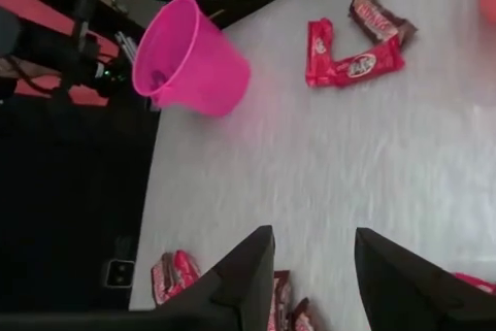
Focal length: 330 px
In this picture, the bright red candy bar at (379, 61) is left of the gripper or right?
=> right
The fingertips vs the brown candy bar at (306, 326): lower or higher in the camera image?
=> Higher
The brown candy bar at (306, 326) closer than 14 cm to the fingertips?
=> No
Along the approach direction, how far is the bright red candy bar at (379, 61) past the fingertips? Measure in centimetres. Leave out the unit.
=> 29.1
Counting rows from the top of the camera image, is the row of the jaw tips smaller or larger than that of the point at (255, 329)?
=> Smaller
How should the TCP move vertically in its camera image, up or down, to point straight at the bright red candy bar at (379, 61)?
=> up
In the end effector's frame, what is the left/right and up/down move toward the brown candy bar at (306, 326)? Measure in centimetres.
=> right by 1.3, down by 19.6
